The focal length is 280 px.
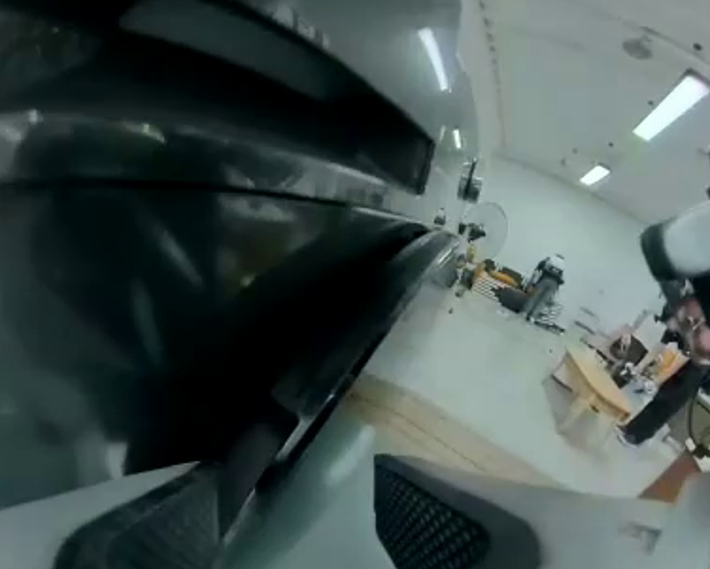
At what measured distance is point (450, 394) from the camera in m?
1.873

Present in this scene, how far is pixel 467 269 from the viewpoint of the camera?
5834 mm

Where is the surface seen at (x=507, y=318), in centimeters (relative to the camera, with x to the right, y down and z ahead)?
(242.3, 48.5, 441.4)

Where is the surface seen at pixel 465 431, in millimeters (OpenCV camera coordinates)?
(618, 762, 1399)

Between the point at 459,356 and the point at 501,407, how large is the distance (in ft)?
2.076

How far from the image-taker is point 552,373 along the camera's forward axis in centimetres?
286.6

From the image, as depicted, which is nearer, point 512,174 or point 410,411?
point 410,411

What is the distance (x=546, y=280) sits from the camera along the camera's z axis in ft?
14.821

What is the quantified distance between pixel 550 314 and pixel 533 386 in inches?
125.43

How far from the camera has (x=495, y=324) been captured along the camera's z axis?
3.894 meters

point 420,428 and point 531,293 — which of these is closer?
point 420,428

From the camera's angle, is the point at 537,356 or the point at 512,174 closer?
the point at 537,356

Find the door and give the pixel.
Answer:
[118, 282]

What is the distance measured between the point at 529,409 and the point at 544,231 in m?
4.328

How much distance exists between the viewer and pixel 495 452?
50.89 inches

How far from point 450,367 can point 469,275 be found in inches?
153.01

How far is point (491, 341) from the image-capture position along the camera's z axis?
3179mm

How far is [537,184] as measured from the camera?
16.997ft
